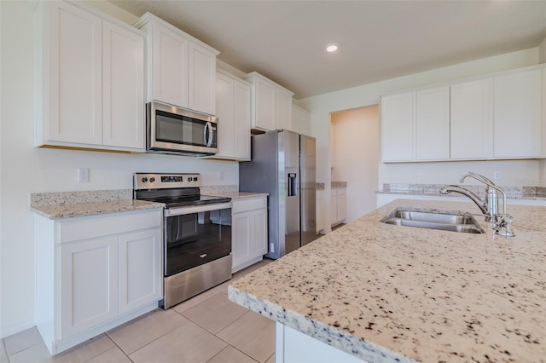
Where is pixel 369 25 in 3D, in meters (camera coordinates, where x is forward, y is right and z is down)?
(2.51, 1.00, -1.62)

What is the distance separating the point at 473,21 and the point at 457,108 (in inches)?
41.5

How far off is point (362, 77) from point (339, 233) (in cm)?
355

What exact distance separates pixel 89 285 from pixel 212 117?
71.8 inches

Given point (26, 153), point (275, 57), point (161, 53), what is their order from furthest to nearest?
point (275, 57), point (161, 53), point (26, 153)

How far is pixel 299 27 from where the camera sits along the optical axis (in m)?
2.56

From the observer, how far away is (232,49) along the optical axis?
299cm

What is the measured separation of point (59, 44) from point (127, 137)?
73cm

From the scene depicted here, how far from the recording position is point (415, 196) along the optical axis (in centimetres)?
331

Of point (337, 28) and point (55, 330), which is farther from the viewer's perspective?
point (337, 28)

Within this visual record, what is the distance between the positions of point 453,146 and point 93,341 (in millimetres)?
4256

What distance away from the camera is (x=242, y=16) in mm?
2373

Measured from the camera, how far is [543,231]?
1046 millimetres

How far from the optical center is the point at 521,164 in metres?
3.07

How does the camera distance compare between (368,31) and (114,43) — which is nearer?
(114,43)

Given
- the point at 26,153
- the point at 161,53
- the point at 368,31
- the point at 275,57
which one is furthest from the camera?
the point at 275,57

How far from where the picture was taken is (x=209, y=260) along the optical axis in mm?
2402

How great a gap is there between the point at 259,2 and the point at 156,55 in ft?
3.41

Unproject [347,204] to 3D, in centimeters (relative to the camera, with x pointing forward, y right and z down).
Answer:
(571, 175, 55)

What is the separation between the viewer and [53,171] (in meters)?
1.88

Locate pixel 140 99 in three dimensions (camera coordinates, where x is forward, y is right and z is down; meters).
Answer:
(2.12, -1.16, -0.72)

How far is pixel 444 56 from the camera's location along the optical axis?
318cm

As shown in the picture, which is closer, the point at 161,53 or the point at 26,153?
the point at 26,153
